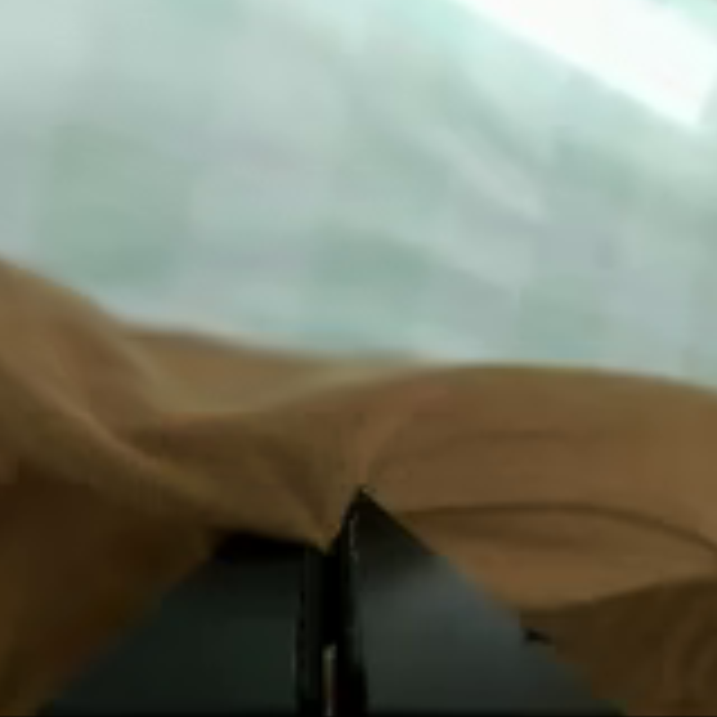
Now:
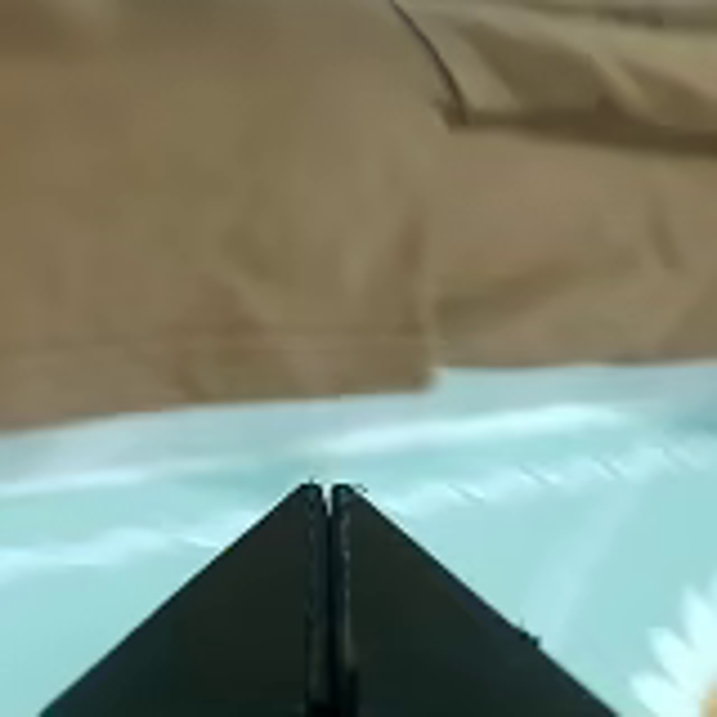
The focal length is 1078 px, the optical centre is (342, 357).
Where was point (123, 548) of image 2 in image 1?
out of view
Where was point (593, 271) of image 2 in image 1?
out of view
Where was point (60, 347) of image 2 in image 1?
out of view
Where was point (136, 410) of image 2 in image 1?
out of view
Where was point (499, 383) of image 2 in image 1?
out of view
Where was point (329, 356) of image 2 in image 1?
out of view
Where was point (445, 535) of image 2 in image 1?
out of view
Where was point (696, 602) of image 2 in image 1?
out of view
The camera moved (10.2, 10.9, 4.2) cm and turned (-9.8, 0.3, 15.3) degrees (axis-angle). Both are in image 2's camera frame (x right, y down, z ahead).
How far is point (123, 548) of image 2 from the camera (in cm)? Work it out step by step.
In image 1: out of view, so can't triangulate
Depth by eye ≈ 30.0 cm
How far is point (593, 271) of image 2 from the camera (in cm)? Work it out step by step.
In image 1: out of view, so can't triangulate
Depth by eye ≈ 39.6 cm
